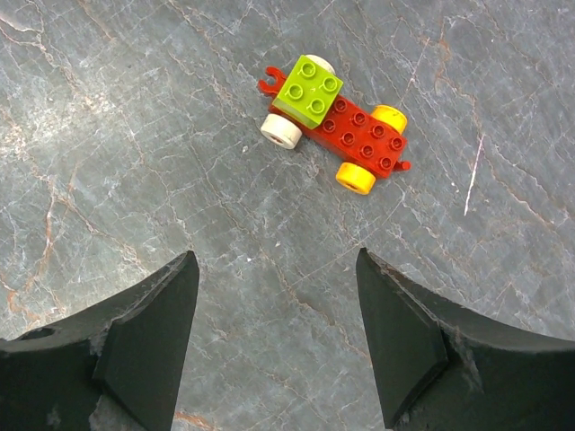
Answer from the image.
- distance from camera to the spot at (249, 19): 28 cm
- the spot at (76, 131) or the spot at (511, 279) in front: the spot at (76, 131)
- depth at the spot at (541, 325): 34 cm
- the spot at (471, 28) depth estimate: 31 cm
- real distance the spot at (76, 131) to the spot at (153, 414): 22 cm
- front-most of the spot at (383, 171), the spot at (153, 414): the spot at (153, 414)
